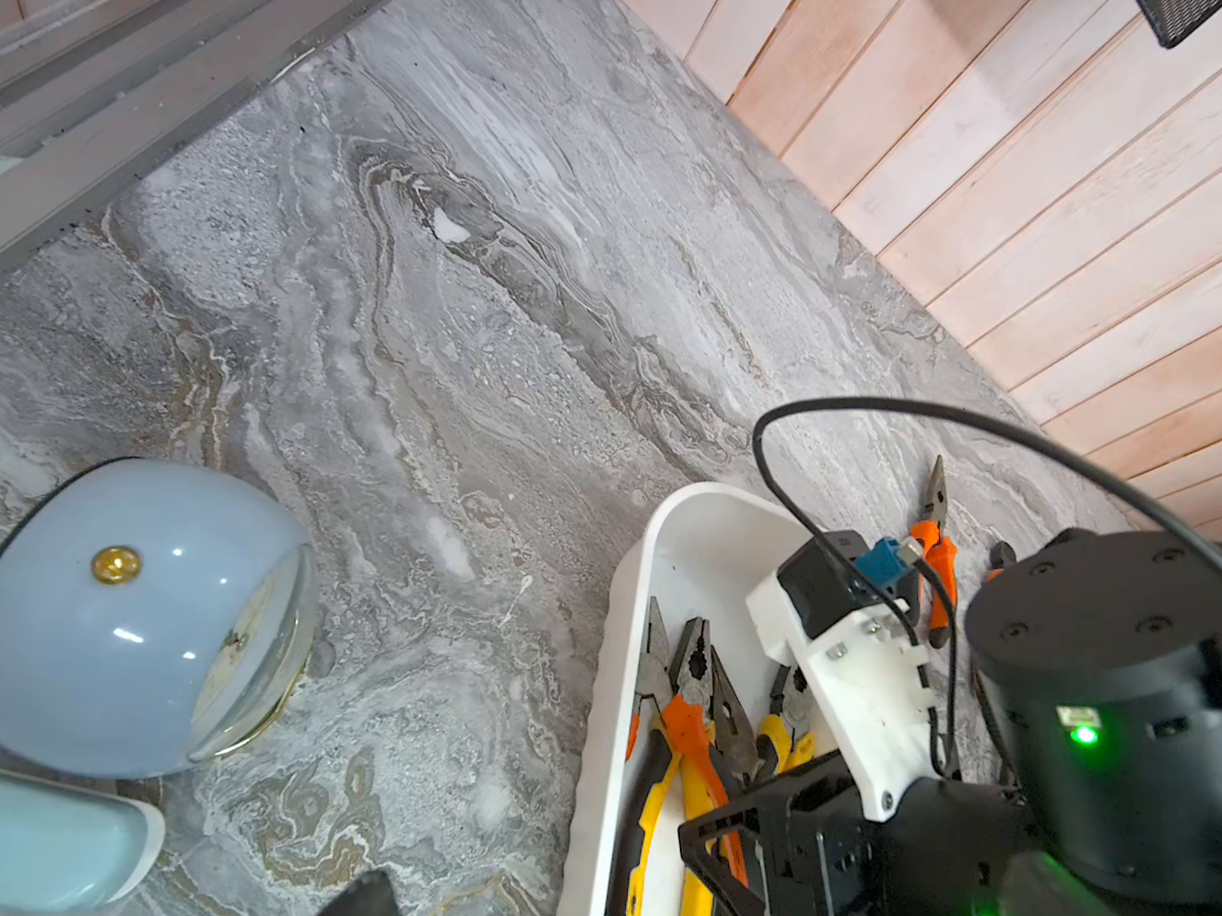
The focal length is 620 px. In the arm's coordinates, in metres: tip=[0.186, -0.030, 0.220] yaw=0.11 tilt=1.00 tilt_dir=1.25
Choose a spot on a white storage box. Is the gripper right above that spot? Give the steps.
White storage box: pixel (722, 535)
Spot straight below the gripper: (430, 843)
Error right in the picture ≈ 0.128 m
Error up in the picture ≈ 0.148 m
Picture right, in the arm's axes = (cos(yaw), sin(yaw)) = (cos(0.11), sin(0.11)) = (0.994, 0.110)
Picture up, in the arm's axes = (-sin(yaw), cos(yaw)) = (-0.110, 0.994)
Move = error right * picture right + error up * picture up = 0.128 * (0.994, 0.110) + 0.148 * (-0.110, 0.994) = (0.111, 0.161) m
Goal = tip + move = (0.186, -0.030) + (0.111, 0.161) = (0.297, 0.131) m
Length of the move = sqrt(0.111^2 + 0.161^2) = 0.196 m
Lined up (within 0.02 m)? 0.196 >= 0.02, so no
